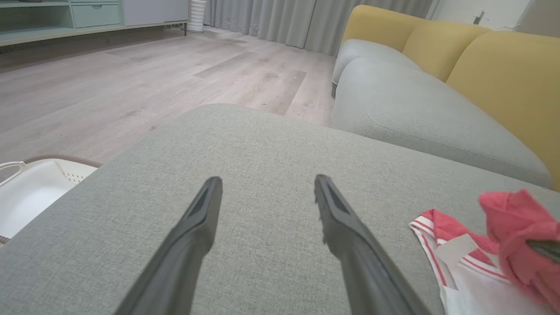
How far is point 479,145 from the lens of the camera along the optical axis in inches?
26.03

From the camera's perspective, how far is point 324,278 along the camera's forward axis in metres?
0.208

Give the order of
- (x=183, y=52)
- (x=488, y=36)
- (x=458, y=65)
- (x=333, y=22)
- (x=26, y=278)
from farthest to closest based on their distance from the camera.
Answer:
(x=333, y=22)
(x=183, y=52)
(x=458, y=65)
(x=488, y=36)
(x=26, y=278)

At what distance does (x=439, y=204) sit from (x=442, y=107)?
25.41 inches

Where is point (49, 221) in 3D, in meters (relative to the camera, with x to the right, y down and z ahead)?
(-0.226, 0.063, 0.213)

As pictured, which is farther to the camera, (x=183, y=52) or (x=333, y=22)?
(x=333, y=22)

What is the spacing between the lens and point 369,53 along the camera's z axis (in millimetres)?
1747

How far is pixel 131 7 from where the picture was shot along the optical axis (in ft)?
6.103

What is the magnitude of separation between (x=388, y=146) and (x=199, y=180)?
36.5 centimetres

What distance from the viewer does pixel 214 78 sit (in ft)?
5.619

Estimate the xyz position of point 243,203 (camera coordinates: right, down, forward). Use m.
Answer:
(-0.040, 0.051, 0.259)

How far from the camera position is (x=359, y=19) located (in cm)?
260.5

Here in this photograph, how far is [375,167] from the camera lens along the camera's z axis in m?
0.368

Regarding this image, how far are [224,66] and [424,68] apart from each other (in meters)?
1.569

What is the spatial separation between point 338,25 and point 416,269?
3828mm

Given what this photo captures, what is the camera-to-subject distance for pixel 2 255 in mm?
182

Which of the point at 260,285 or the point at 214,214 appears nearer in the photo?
the point at 214,214

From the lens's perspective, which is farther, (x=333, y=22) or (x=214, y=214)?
(x=333, y=22)

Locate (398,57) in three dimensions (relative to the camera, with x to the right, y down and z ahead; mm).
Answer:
(911, -769, 1881)

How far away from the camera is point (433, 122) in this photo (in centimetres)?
69.9

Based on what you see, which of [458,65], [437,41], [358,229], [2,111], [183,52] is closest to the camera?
[358,229]

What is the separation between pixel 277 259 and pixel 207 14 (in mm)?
4289

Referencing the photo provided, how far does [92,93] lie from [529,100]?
190.7 cm
